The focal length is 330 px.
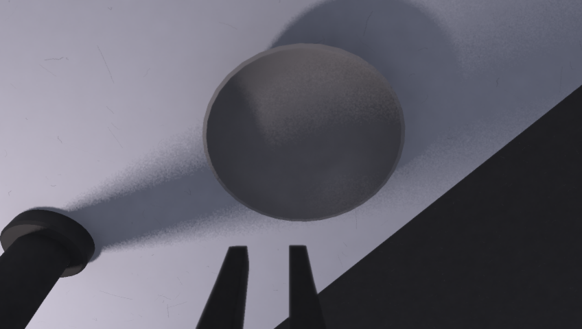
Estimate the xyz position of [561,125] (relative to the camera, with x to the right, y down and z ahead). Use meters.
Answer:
(0.846, -0.121, 1.045)

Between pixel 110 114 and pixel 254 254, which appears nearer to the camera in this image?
pixel 110 114

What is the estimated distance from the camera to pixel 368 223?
37.1 centimetres

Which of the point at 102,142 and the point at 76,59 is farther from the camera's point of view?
the point at 102,142

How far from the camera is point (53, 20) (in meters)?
0.257

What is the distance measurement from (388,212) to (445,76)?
0.151 metres

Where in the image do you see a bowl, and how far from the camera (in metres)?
[303, 132], 0.305 metres

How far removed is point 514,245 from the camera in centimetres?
133.1

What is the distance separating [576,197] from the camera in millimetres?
1199

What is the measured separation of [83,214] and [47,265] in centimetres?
5.8

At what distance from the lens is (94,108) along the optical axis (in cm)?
29.7

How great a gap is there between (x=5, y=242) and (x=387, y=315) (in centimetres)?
157.7

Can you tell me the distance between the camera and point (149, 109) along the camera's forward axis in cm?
29.7

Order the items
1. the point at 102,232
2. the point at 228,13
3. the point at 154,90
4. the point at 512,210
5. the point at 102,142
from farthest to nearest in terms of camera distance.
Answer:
the point at 512,210, the point at 102,232, the point at 102,142, the point at 154,90, the point at 228,13

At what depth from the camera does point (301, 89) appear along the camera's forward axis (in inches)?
11.13

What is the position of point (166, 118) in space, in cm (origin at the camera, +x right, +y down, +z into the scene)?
(-11.2, -4.2, 30.2)

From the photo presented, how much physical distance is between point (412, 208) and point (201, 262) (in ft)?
0.832

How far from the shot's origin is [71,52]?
10.64 inches
